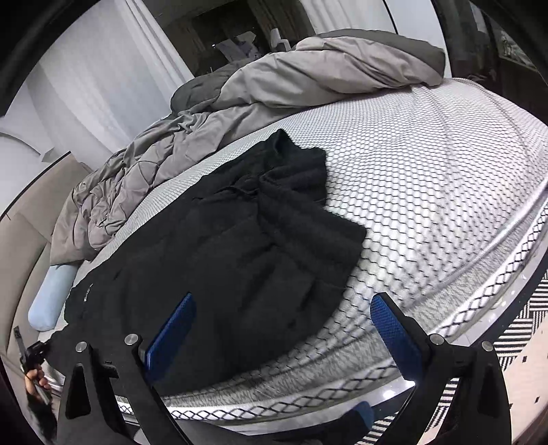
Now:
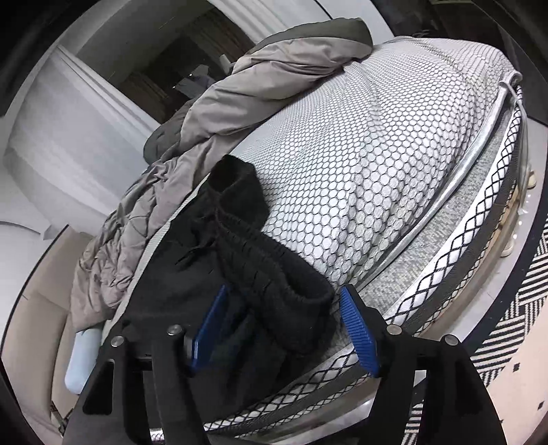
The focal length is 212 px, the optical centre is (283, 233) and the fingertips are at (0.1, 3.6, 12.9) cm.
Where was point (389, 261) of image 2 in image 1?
[436, 290]
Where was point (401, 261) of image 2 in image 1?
[445, 294]
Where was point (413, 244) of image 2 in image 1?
[456, 282]
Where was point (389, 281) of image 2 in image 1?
[433, 308]
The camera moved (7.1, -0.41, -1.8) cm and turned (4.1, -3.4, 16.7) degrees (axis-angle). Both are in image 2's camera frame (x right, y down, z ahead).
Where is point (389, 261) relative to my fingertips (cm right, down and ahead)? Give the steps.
Match in image 1: (436, 290)
Lens distortion: too large to triangulate
Depth by eye: about 14.2 cm
Right of the camera: about 7.9 cm
Down from the camera: about 2.1 cm
From the fingertips = (right, down, depth) - fingertips = (7.9, 2.1, 14.2) - (0.1, 3.6, 12.9) = (7.8, -1.5, 1.3) cm
Is that point where the fingertips would close? no
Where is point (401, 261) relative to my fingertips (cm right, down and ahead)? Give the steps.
Match in image 1: (445, 294)
Lens distortion: too large to triangulate
Depth by eye: about 13.7 cm
Right of the camera: about 8.7 cm
Down from the camera: about 2.1 cm
From the fingertips = (right, down, depth) - fingertips = (8.7, 2.1, 13.7) - (0.1, 3.6, 12.9) = (8.6, -1.5, 0.8) cm
Is that point where the fingertips would close? no
